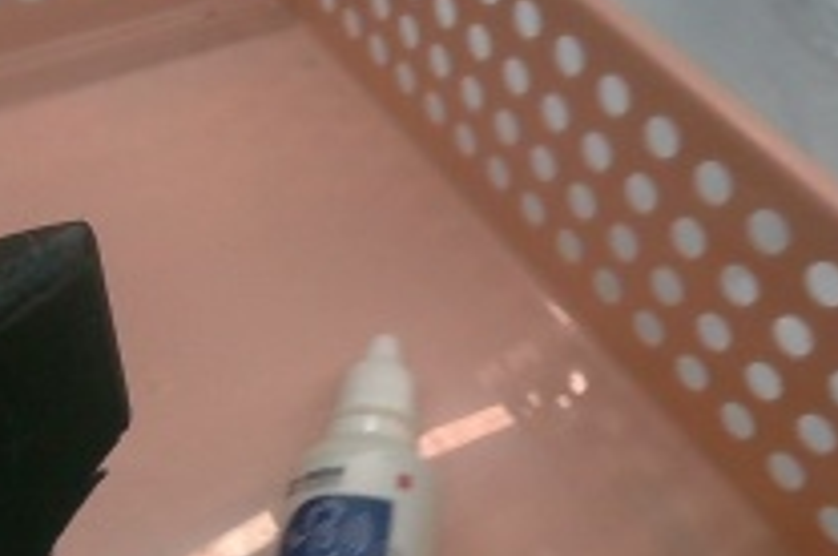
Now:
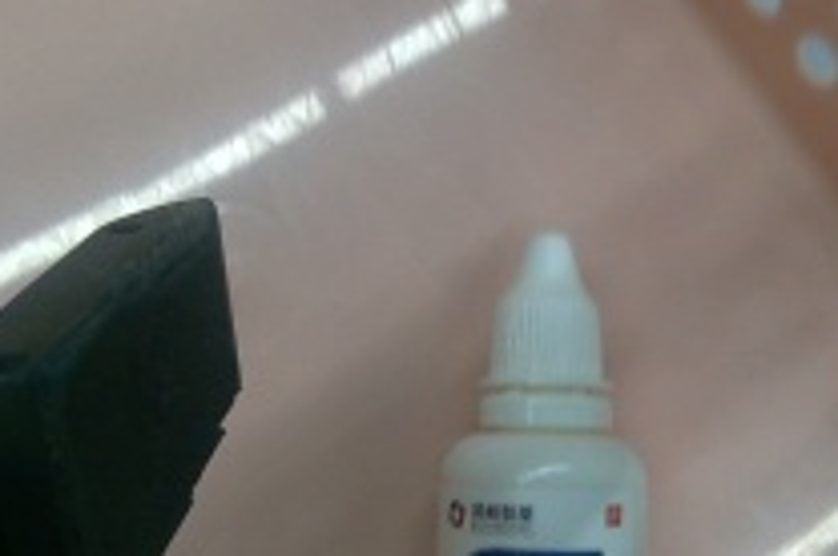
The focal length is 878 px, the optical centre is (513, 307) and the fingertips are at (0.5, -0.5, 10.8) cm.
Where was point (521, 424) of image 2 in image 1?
[348, 432]
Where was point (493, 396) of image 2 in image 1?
[333, 421]
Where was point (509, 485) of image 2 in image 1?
[331, 457]
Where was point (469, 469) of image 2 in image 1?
[306, 458]
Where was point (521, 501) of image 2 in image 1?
[337, 464]
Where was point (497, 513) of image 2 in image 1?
[319, 475]
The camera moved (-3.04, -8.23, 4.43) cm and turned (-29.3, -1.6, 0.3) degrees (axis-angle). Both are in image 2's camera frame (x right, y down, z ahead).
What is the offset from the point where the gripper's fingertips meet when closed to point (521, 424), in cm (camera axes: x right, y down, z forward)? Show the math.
Match in image 1: (348, 432)
Lens distortion: small
Without the rotation = (348, 432) rotated by (29.3, 1.6, -0.3) degrees = (364, -32)
Shift in y = -32 - 424 = -456 px
Pixels from centre = -32 - 307 = -339 px
Depth = (focal length * move down - pixels from centre * move ahead) / shift = (878 * (-8.23) - (-339) * 4.43) / (-456) = (-7225.94 - (-1501.77)) / (-456) = -5724.17 / (-456) = 12.6 cm
Right of the camera = (x - centre x) * depth / focal length = (521 - 513) * 12.6 / 878 = 0.1 cm
Down from the camera = (y - centre y) * depth / focal length = (424 - 307) * 12.6 / 878 = 1.7 cm
From the fingertips = (right, down, depth) - fingertips = (0.1, 1.7, 12.6) - (0.5, -0.5, 10.8) = (-0.4, 2.2, 1.8) cm
Between the fingers? no
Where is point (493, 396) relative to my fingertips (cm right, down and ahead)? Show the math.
Match in image 1: (333, 421)
Lens distortion: small
Without the rotation = (333, 421) rotated by (29.3, 1.6, -0.3) degrees = (347, -44)
Shift in y = -44 - 396 = -440 px
Pixels from centre = -44 - 307 = -351 px
Depth = (focal length * move down - pixels from centre * move ahead) / shift = (878 * (-8.23) - (-351) * 4.43) / (-440) = (-7225.94 - (-1554.93)) / (-440) = -5671.01 / (-440) = 12.9 cm
Right of the camera = (x - centre x) * depth / focal length = (493 - 513) * 12.9 / 878 = -0.3 cm
Down from the camera = (y - centre y) * depth / focal length = (396 - 307) * 12.9 / 878 = 1.3 cm
From the fingertips = (right, down, depth) - fingertips = (-0.3, 1.3, 12.9) - (0.5, -0.5, 10.8) = (-0.8, 1.8, 2.1) cm
Between the fingers? no
